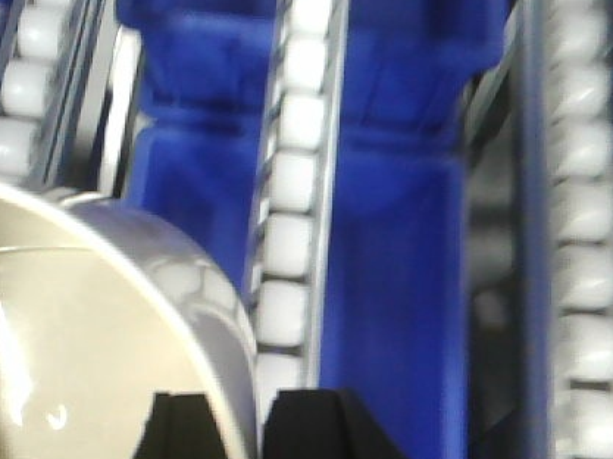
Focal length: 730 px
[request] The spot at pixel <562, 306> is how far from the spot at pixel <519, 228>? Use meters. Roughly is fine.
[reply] about 0.06 m
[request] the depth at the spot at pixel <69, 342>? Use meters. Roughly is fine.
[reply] about 0.16 m
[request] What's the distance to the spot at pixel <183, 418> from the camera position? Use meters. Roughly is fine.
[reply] about 0.10 m
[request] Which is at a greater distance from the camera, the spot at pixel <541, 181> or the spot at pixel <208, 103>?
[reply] the spot at pixel <208, 103>
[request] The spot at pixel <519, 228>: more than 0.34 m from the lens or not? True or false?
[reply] true
